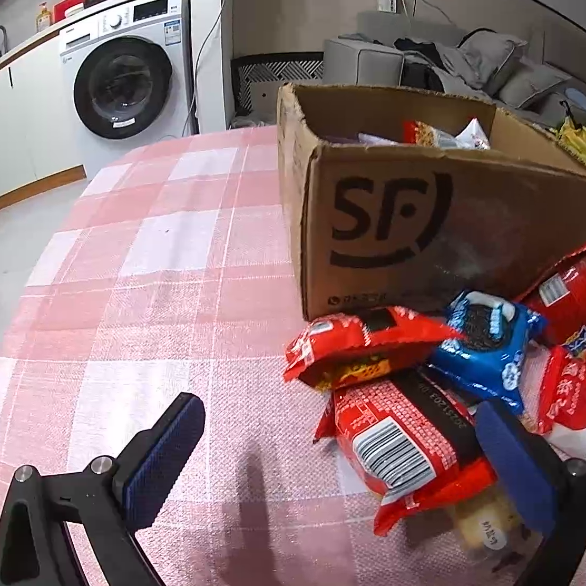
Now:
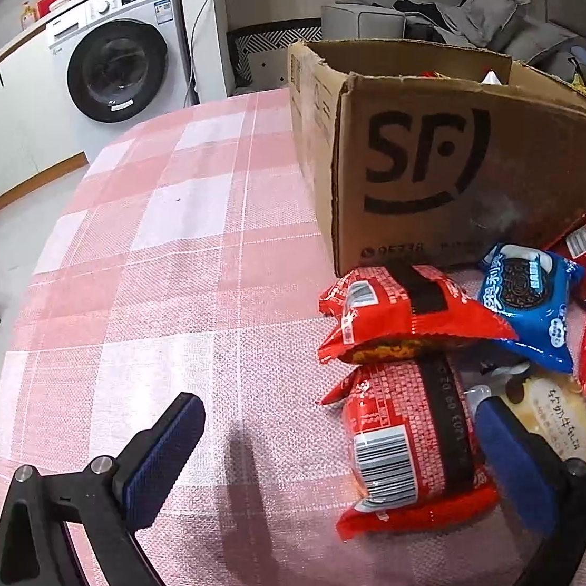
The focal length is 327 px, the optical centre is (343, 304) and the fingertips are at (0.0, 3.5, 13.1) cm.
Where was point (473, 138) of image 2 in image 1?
[435, 199]
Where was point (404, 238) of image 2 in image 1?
[368, 288]
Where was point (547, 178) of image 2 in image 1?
[513, 232]
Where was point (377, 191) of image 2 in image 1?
[342, 247]
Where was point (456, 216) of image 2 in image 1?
[418, 269]
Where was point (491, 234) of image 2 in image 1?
[459, 281]
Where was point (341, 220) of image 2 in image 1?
[309, 272]
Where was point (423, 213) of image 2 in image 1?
[386, 267]
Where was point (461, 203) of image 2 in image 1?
[423, 257]
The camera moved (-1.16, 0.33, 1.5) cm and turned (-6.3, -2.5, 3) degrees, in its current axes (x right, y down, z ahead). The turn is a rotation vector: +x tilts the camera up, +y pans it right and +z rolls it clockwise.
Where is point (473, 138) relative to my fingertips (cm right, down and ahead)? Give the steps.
Match in image 1: (435, 199)
Lens distortion: too large to triangulate
Depth by eye ≈ 14.0 cm
Right of the camera ≈ 6.6 cm
Down from the camera ≈ -8.4 cm
Offset = (right, down, depth) - fingertips = (6.6, -8.4, 14.0) - (0.0, 3.5, 13.1) = (6.6, -11.9, 0.9) cm
Between the fingers? no
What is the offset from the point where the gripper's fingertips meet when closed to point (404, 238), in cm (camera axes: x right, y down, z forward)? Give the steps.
Match in image 1: (368, 288)
Lens distortion: small
With the camera's turn undone = (368, 288) rotated by (6.3, 2.5, -3) degrees = (381, 250)
Shift in x = 381 - 404 = -23 px
Pixels from centre = 381 - 343 = 38 px
Depth = (focal length * move right - pixels from centre * move ahead) / shift = (327 * (-1.16) - 38 * 1.5) / (-23) = (-379.32 - 57) / (-23) = -436.32 / (-23) = 19.0 cm
Right of the camera = (x - centre x) * depth / focal length = (404 - 343) * 19.0 / 327 = 3.5 cm
Down from the camera = (y - centre y) * depth / focal length = (238 - 304) * 19.0 / 327 = -3.8 cm
Offset = (right, down, depth) - fingertips = (3.5, -3.8, 19.0) - (0.0, 3.5, 13.1) = (3.5, -7.3, 5.9) cm
Between the fingers? no
